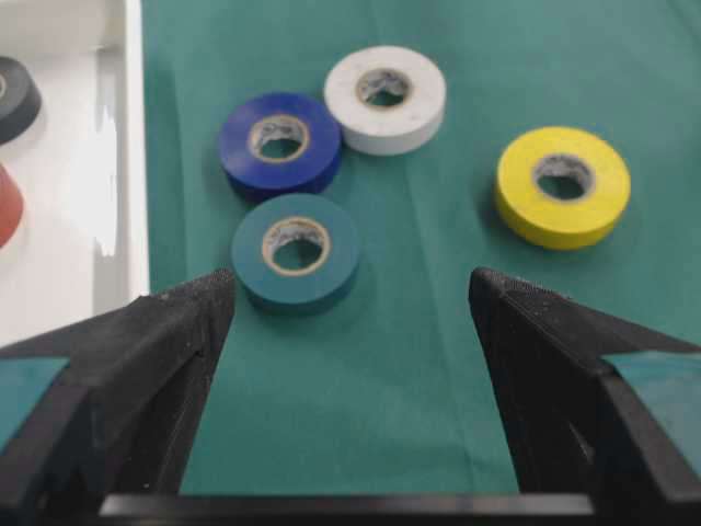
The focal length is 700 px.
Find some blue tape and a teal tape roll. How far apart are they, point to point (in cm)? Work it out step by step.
Blue tape: at (259, 178), depth ≈ 40.7 cm
Teal tape roll: at (290, 218), depth ≈ 39.3 cm
Offset across the image ≈ 3.1 cm
Depth offset = 40.7 − 39.3 = 1.4 cm
Straight-line distance = √(offset across the image² + depth offset²) = √(3.1² + 1.4²) = 3.4 cm
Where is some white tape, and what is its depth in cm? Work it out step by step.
Location: (378, 130)
Opposite edges: (325, 100), (444, 100)
Size in the image = 444 − 325 = 119 px
Physical size ≈ 7.3 cm
Distance from the camera = focal length × physical size / size in the image = 700 × 7.3 / 119 = 42.9 cm
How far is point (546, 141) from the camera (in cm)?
41.2
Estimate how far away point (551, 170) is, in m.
0.416
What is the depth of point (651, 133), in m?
0.436
